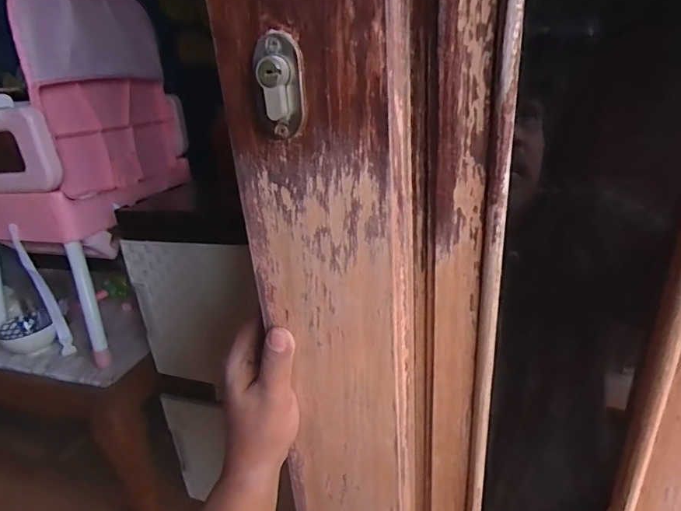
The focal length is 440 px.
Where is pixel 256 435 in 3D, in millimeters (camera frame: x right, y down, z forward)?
(-64, 139, 323)

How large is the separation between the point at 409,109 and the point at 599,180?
400mm

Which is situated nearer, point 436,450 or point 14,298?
point 436,450

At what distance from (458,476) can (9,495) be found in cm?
111.0

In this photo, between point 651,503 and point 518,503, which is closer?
point 651,503

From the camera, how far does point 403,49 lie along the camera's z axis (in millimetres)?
243

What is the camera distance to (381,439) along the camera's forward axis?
33.5cm

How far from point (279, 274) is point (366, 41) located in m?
0.15

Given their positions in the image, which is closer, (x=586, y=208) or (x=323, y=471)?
(x=323, y=471)

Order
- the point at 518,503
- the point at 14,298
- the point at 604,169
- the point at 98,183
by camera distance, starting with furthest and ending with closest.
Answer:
the point at 14,298
the point at 98,183
the point at 518,503
the point at 604,169

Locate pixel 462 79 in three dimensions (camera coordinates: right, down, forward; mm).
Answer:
(60, -87, 237)

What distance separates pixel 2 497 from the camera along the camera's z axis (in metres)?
0.91

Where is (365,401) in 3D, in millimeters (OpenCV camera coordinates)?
(18, 111, 327)

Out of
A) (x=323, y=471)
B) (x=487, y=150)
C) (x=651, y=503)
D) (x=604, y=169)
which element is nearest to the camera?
(x=487, y=150)

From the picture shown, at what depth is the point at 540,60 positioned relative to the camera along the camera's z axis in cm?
50.4

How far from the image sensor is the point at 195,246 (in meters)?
0.61

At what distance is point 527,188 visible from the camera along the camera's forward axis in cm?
57.0

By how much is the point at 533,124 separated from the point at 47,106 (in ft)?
2.19

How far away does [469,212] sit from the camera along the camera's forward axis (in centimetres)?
26.0

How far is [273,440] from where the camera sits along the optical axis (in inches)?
12.70

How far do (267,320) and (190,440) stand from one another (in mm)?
568

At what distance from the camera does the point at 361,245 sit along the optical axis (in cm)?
28.1
